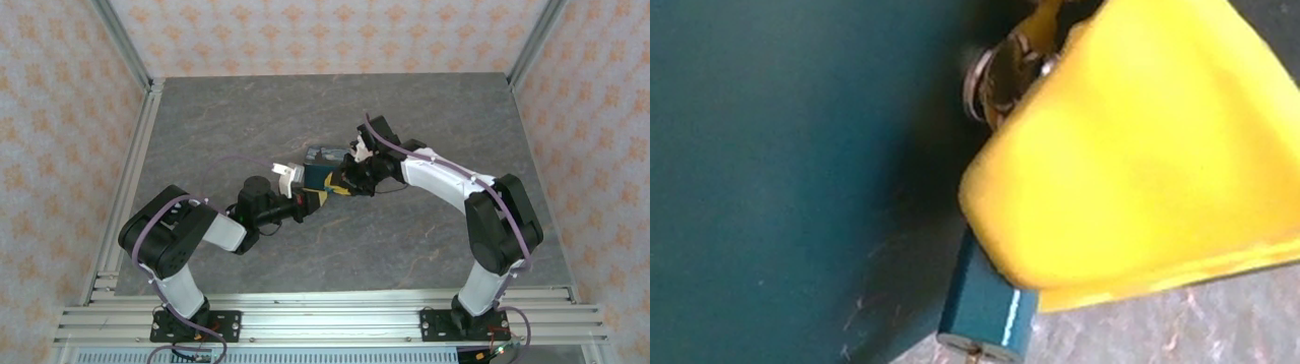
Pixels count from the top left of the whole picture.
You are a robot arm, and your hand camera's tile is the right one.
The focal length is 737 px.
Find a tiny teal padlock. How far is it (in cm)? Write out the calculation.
Pixel: (989, 318)
Endpoints: (949, 286), (1035, 311)
Size in pixels = √((1035 - 949)² + (311 - 286)²) = 90 px
Real size ≈ 1.1 cm
Distance = focal length · real size / size in pixels = 737 · 1.1 / 90 = 9.0 cm
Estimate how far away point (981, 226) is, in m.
0.08
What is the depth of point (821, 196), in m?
0.07
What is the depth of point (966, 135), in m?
0.10
